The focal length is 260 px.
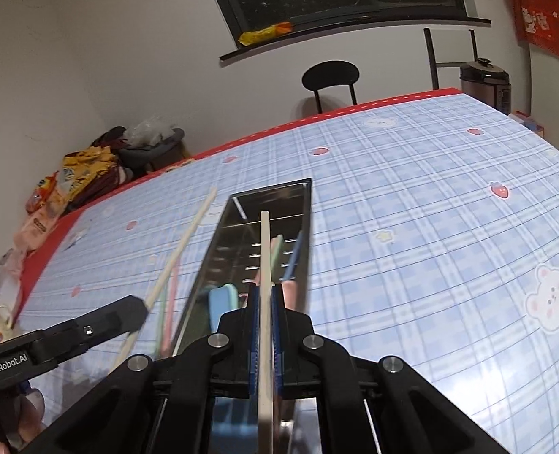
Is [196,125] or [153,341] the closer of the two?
[153,341]

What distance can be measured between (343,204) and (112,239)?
15.88 inches

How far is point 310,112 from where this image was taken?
120.5 centimetres

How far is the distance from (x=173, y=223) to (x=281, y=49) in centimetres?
104.1

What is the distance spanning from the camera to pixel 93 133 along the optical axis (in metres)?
1.056

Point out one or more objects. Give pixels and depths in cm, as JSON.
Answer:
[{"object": "blue spoon", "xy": [224, 300], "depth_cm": 19.7}]

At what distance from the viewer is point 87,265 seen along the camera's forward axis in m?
0.373

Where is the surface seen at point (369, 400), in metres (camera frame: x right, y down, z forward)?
(0.029, 0.054, 0.065)

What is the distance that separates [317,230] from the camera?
0.888ft

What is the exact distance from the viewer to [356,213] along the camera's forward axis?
0.269 meters

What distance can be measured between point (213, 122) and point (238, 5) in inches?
25.33

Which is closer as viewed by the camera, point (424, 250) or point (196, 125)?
point (424, 250)

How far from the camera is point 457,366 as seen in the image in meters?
0.126

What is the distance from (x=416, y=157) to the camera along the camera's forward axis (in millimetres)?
310

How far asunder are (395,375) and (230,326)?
6.0cm

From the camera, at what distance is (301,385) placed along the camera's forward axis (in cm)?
6.6

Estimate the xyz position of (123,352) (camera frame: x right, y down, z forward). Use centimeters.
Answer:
(-16.2, 13.5, 21.5)

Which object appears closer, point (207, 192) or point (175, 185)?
point (207, 192)
